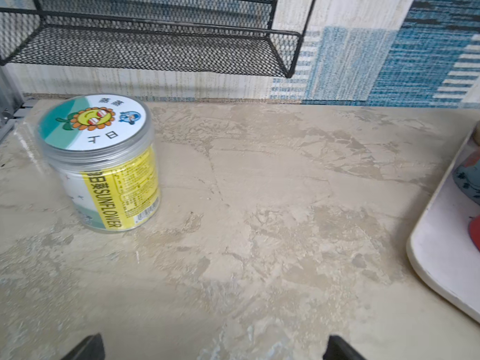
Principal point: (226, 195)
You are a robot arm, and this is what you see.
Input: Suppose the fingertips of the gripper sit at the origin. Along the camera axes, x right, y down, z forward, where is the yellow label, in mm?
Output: (-69, -53, 89)
